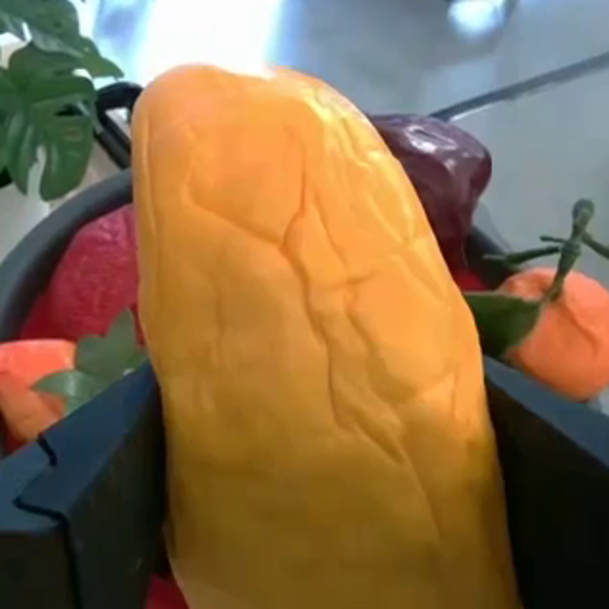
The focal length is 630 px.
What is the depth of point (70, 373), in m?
0.168
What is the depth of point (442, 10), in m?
3.041
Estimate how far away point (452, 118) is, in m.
2.391
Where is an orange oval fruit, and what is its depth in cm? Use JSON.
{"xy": [306, 308], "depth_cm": 8.4}
